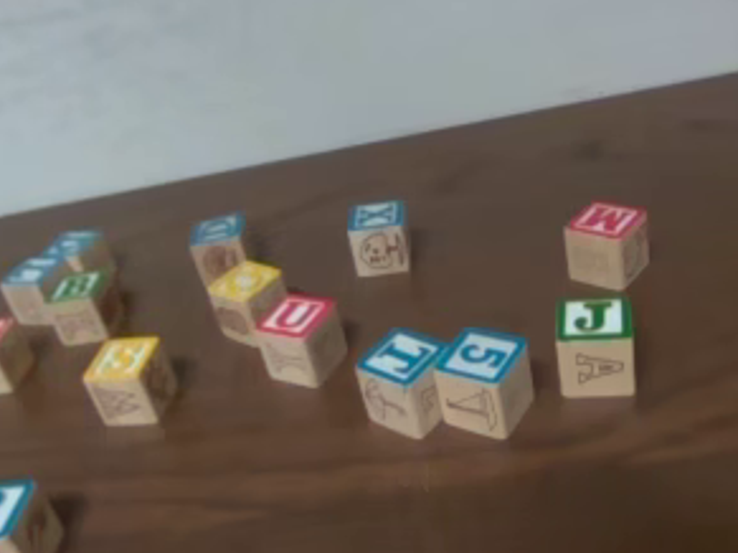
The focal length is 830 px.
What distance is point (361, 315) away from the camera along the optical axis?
1.415 ft

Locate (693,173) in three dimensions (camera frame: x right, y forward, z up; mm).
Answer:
(189, 481, 60)

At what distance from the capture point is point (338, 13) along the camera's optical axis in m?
0.57

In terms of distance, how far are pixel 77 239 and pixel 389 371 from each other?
26.4 centimetres

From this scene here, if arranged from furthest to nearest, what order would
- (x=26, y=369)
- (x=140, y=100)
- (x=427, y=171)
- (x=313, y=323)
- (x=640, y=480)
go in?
(x=140, y=100) → (x=427, y=171) → (x=26, y=369) → (x=313, y=323) → (x=640, y=480)

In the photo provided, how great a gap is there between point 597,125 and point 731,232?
162 millimetres

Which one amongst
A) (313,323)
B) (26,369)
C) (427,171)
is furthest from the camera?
(427,171)

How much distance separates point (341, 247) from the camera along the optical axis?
496mm

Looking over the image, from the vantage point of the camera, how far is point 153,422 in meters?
0.39

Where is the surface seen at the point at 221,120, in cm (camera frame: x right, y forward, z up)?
(-11.0, 61.5, 11.7)

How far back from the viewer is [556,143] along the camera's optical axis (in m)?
0.55

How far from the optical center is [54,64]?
593 millimetres

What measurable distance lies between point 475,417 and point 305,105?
13.36 inches

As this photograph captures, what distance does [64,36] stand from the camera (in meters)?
0.58

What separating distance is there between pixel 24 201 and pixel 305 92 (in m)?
0.25

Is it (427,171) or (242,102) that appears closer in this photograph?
(427,171)

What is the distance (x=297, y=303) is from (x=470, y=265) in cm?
10.5

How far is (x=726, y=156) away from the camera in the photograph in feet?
1.61

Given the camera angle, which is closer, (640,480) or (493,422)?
(640,480)

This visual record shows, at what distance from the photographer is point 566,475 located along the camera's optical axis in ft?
1.02

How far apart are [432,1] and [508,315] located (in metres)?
0.27

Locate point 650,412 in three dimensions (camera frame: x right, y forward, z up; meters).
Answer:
(0.113, 0.331, -0.054)

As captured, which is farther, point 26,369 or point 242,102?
point 242,102
